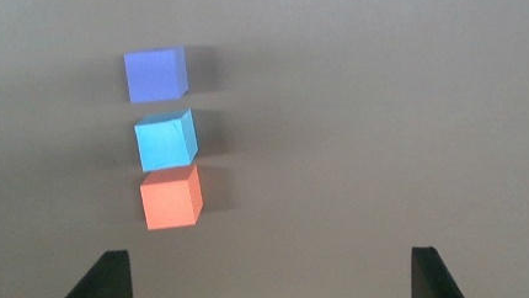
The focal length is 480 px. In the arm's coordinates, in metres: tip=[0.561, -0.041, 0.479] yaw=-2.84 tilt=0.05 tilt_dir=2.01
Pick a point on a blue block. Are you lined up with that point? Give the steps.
Blue block: pixel (156, 74)
Where the gripper would land: (289, 69)
Gap right in the picture ≈ -0.158 m
Gap up in the picture ≈ 0.004 m
Picture right, in the arm's axes = (cos(yaw), sin(yaw)) = (cos(-2.84), sin(-2.84)) = (-0.955, -0.297)
Picture up, in the arm's axes = (-sin(yaw), cos(yaw)) = (0.297, -0.955)
Move = gap right * picture right + gap up * picture up = -0.158 * (-0.955, -0.297) + 0.004 * (0.297, -0.955) = (0.152, 0.043) m
Goal = tip + move = (0.561, -0.041) + (0.152, 0.043) = (0.713, 0.002) m
Distance to move = sqrt(0.152^2 + 0.043^2) = 0.158 m
Lined up (within 0.02 m)? 0.158 >= 0.02, so no
